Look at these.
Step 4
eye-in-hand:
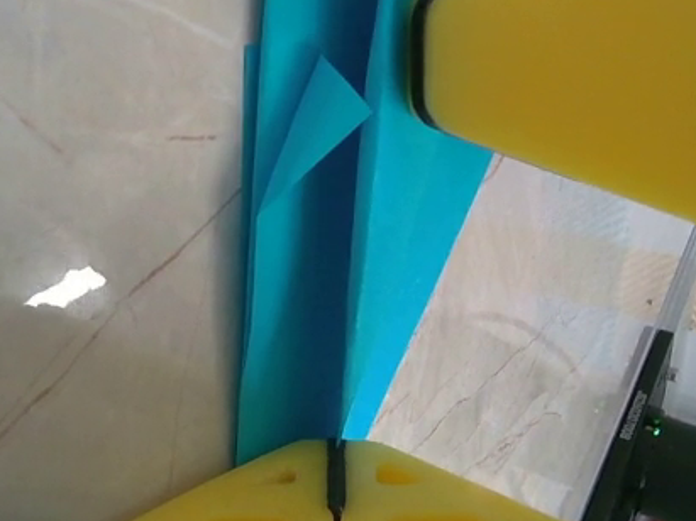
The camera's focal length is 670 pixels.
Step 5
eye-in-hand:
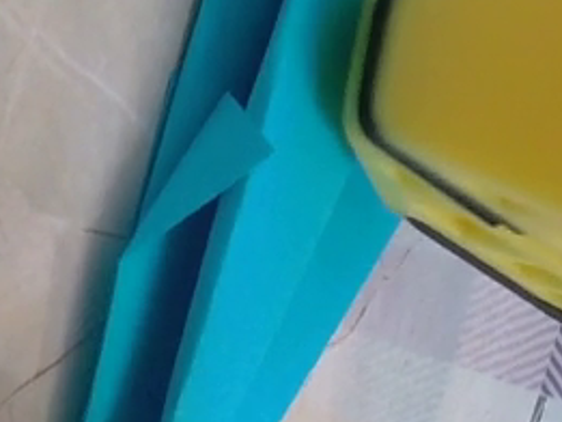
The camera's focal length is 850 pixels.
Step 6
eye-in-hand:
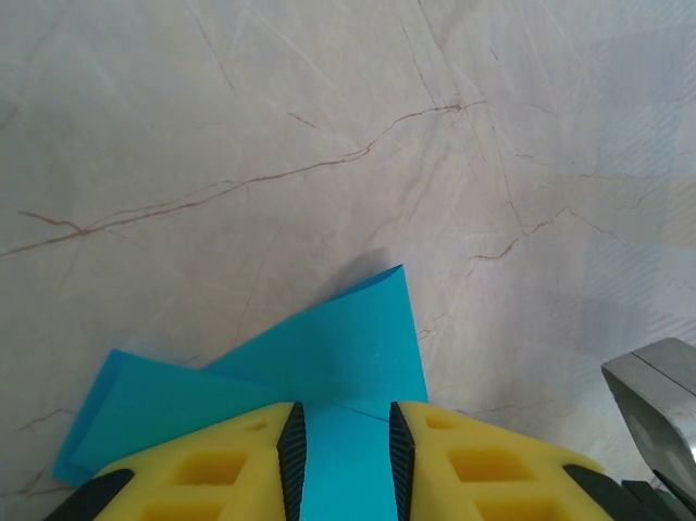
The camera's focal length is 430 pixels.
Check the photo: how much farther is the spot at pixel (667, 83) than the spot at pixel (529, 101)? Roughly 9.4cm
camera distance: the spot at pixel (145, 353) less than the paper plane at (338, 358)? Yes
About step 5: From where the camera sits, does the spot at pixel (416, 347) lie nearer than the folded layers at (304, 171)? No
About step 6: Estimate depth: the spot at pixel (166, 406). Roughly 7.4cm
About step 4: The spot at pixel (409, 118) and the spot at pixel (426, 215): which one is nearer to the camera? The spot at pixel (409, 118)
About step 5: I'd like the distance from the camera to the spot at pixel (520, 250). Roughly 10.1cm
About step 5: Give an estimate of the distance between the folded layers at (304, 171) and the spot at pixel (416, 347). Roughly 13.1cm
